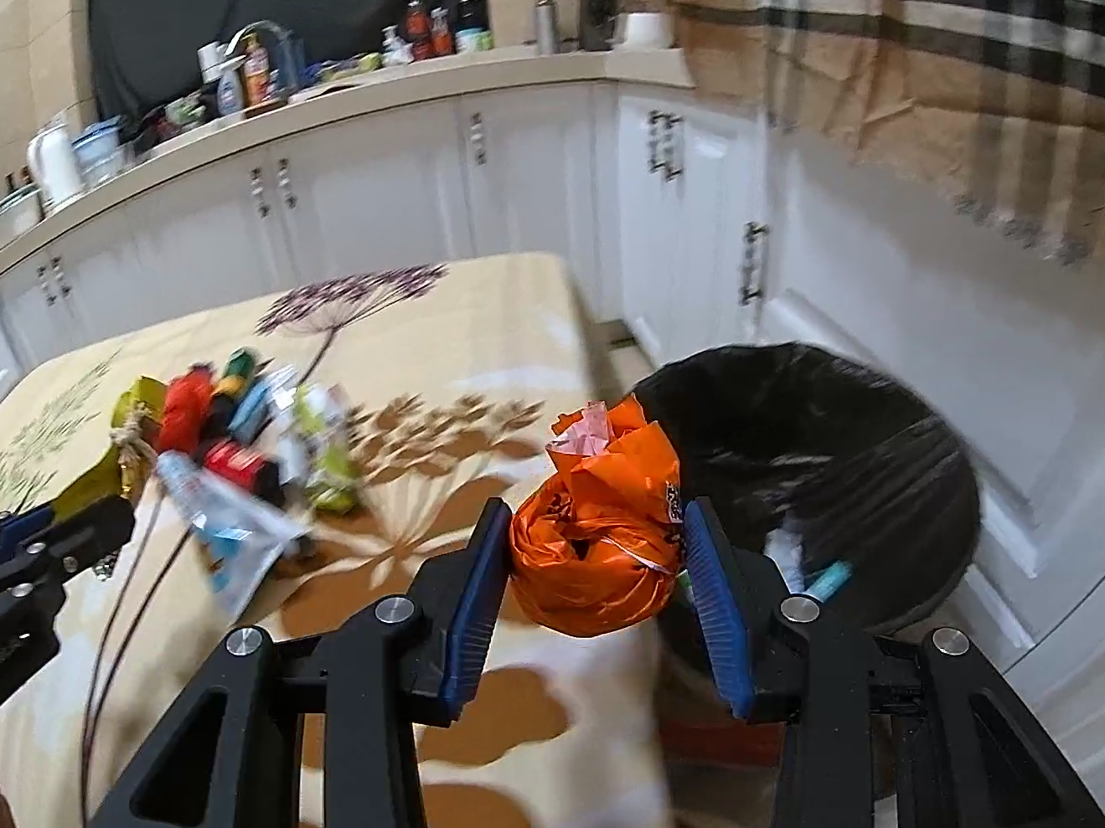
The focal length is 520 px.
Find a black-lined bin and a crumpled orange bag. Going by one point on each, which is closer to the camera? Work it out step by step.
Black-lined bin: at (849, 432), depth ≈ 41.2 cm
Crumpled orange bag: at (593, 548), depth ≈ 10.9 cm
Depths: 10.9 < 41.2
Answer: crumpled orange bag
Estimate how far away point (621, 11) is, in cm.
112.0
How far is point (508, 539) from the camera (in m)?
0.109
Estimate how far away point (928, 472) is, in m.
0.325
